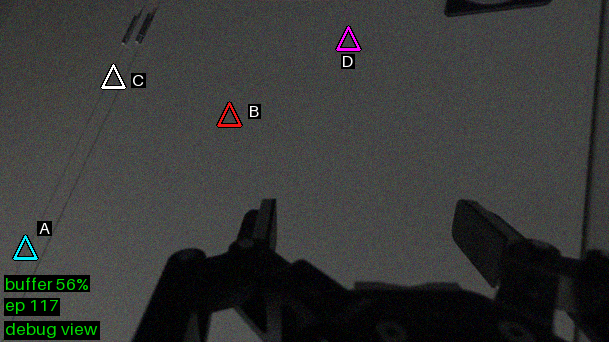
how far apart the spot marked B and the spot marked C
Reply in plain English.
Straight line: 27.8 cm.

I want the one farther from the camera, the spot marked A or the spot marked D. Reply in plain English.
The spot marked A is the farther one.

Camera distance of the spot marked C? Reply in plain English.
The depth is 59.2 cm.

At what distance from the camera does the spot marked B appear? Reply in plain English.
That's 47.6 cm.

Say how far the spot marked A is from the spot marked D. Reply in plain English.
About 60.2 cm.

